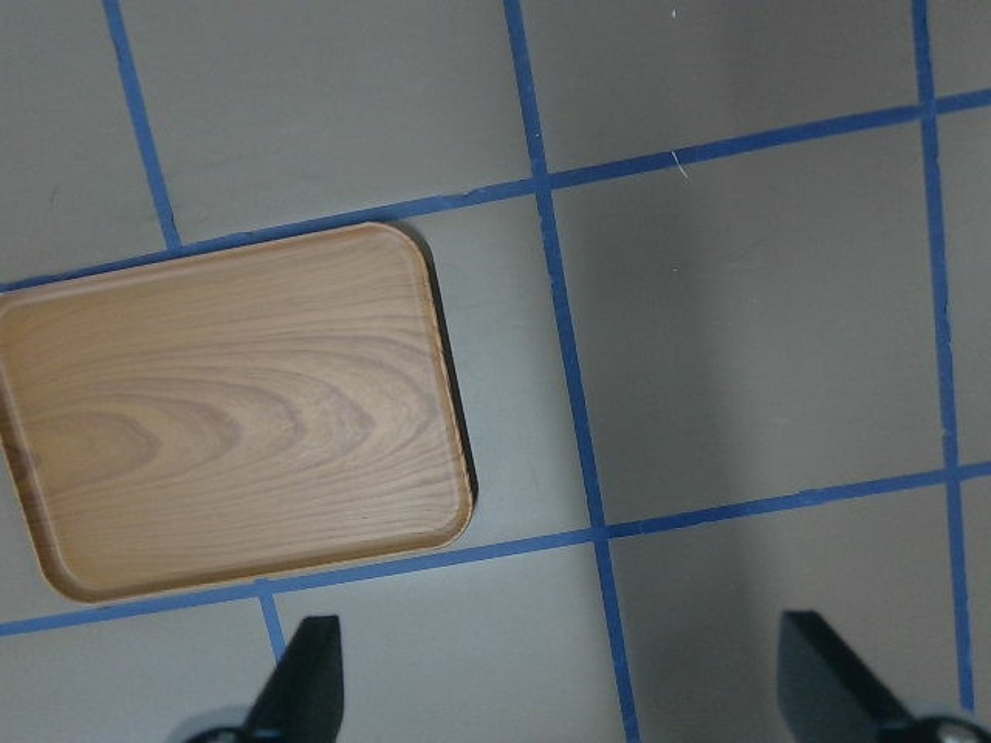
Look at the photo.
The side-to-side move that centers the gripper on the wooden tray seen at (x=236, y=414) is 19cm left.
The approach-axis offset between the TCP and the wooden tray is 33cm.
